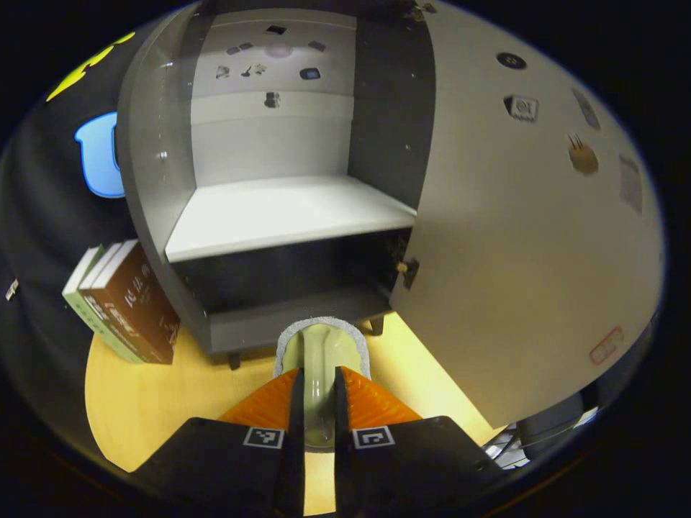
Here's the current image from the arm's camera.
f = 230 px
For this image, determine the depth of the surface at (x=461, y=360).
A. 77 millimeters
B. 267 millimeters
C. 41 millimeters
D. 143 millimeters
B. 267 millimeters
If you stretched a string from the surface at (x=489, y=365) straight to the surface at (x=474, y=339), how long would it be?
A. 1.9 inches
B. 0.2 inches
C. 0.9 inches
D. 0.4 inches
A. 1.9 inches
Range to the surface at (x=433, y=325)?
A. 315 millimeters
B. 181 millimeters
A. 315 millimeters
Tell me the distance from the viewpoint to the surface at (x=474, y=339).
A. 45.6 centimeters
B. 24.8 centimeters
B. 24.8 centimeters
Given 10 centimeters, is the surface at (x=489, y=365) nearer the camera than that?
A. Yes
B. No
B. No
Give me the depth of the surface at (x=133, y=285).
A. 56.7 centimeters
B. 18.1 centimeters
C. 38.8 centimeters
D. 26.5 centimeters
D. 26.5 centimeters
